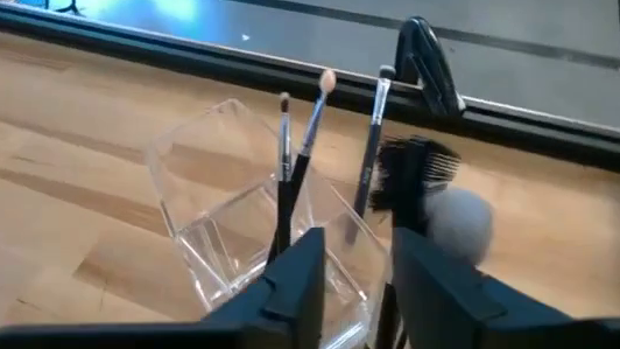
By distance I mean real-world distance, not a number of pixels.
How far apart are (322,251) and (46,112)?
1.105 ft

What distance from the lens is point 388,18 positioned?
5.798 ft

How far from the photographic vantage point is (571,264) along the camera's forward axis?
21.9cm

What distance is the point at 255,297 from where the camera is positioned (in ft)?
0.216

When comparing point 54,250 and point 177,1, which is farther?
point 177,1

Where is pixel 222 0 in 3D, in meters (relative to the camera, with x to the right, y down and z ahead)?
(-0.445, -0.881, 1.942)

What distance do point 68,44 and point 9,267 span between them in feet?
0.744

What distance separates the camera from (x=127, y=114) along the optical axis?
1.047 ft

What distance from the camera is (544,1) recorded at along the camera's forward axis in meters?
1.768

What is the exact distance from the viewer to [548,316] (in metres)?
0.058

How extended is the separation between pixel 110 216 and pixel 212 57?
156 mm

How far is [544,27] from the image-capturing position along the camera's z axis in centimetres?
166.3

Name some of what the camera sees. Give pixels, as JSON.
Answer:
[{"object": "small clear plastic holder", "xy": [240, 229]}]

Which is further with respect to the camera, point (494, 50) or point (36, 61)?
point (494, 50)

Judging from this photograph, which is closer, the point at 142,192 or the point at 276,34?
the point at 142,192

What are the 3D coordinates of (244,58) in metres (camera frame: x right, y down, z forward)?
(-0.056, -0.099, 0.329)

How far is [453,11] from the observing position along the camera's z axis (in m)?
1.770

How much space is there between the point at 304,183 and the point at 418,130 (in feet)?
0.317
